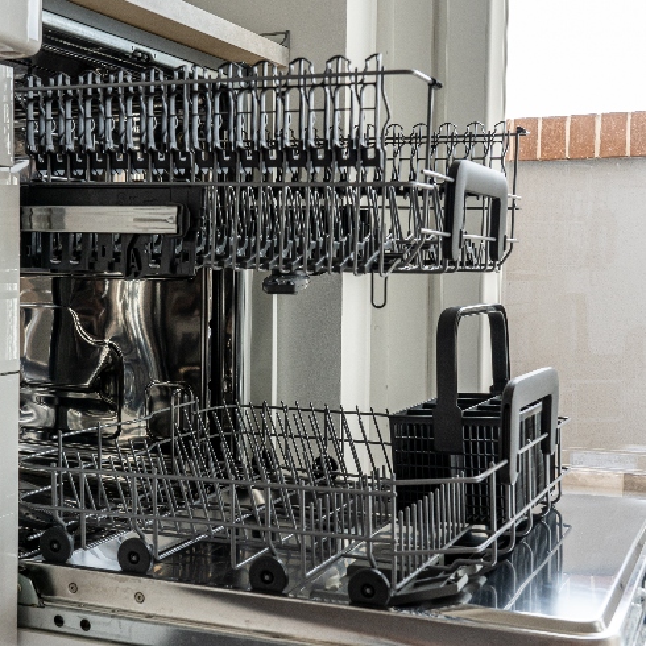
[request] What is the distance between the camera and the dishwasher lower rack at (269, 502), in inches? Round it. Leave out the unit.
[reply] 60
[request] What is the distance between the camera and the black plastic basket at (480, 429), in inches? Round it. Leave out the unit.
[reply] 64
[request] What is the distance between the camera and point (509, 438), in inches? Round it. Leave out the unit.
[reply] 59
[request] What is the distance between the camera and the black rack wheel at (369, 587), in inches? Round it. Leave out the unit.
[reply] 56
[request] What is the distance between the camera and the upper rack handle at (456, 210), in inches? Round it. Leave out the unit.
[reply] 57
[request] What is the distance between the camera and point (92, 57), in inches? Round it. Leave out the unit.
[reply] 73
